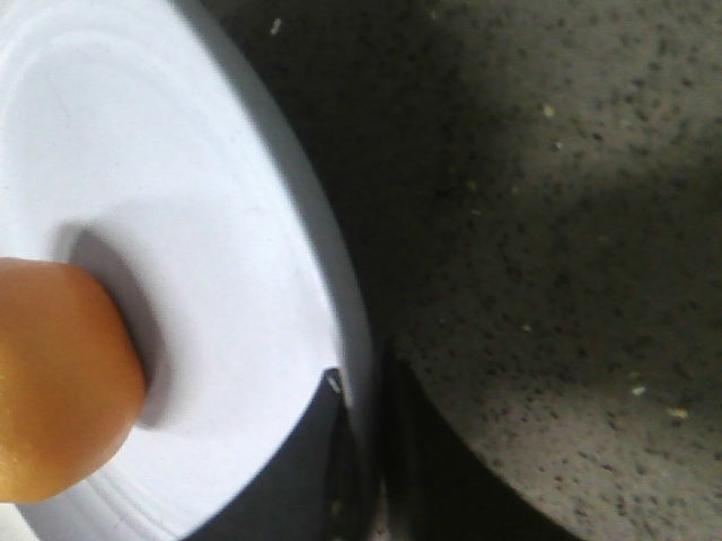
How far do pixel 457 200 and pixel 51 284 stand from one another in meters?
0.120

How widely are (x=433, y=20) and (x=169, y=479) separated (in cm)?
16.3

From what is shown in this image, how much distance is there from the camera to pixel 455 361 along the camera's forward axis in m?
0.157

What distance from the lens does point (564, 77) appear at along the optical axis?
0.406 ft

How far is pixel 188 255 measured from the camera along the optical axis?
0.152 metres

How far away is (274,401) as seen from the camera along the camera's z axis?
14.5cm

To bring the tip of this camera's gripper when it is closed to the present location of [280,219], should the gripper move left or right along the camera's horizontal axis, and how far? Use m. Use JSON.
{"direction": "left", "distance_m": 0.020}

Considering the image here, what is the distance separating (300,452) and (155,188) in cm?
9.6

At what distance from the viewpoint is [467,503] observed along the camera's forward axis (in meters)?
0.068

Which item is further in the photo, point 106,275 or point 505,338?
point 106,275

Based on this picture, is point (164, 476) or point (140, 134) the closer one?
point (140, 134)

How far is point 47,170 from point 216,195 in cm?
8.0

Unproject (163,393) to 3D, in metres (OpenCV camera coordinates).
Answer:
(-0.063, 0.044, 0.181)

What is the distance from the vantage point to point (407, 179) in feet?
0.498

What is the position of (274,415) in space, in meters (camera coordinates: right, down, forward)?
(-0.022, 0.041, 0.146)

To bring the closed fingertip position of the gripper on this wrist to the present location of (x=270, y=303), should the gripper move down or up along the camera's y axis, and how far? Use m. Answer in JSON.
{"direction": "up", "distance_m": 0.021}

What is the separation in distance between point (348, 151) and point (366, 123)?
0.010 metres

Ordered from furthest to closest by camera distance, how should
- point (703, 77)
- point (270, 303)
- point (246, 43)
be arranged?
point (246, 43)
point (270, 303)
point (703, 77)

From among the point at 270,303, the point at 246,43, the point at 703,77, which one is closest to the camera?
the point at 703,77

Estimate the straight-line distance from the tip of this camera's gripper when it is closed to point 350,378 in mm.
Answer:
22

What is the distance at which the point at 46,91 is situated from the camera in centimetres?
16.4

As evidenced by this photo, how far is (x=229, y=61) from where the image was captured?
98mm

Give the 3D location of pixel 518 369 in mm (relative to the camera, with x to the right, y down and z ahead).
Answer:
(42, 29, 146)

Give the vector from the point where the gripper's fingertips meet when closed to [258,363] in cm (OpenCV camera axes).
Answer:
(-2.9, -0.4, 2.9)

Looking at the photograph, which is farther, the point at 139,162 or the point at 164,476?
the point at 164,476

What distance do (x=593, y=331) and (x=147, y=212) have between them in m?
0.121

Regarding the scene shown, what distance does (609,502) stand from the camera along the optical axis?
14.1 centimetres
